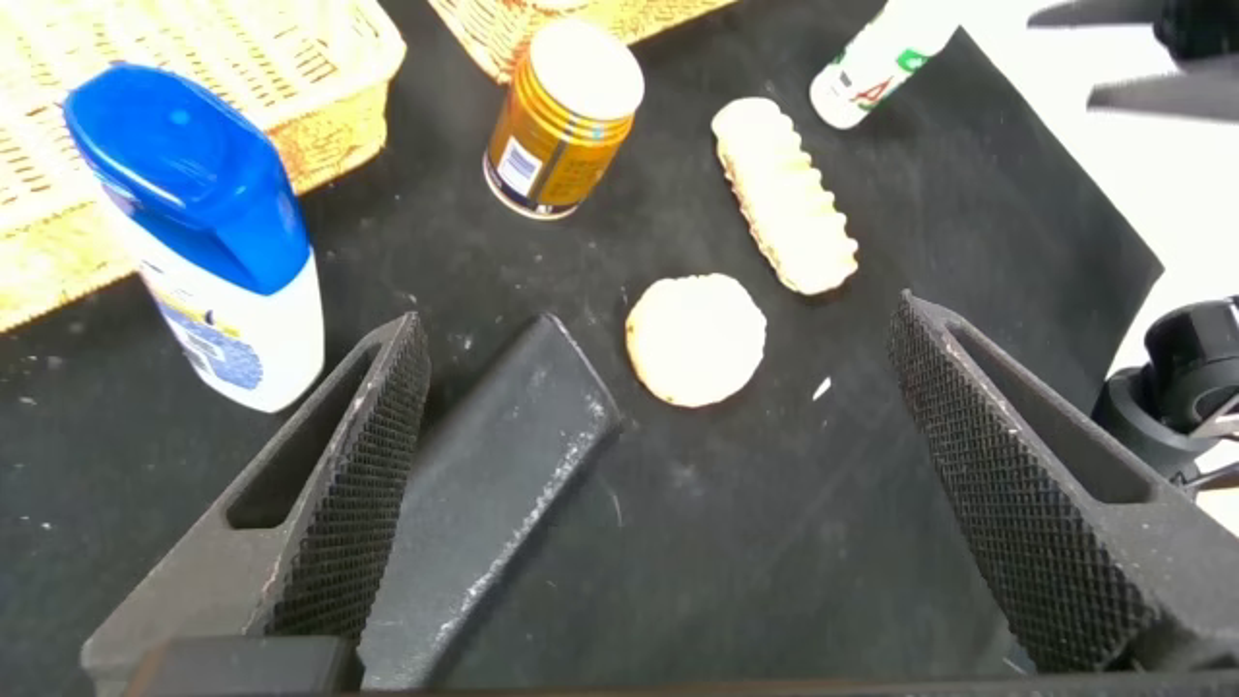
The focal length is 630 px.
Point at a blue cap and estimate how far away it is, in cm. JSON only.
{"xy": [182, 157], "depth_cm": 14.2}
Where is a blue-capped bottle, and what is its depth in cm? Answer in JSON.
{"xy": [200, 202], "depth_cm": 14.2}
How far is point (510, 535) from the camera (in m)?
0.273
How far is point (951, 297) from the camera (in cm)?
50.0
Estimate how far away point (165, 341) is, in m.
0.271
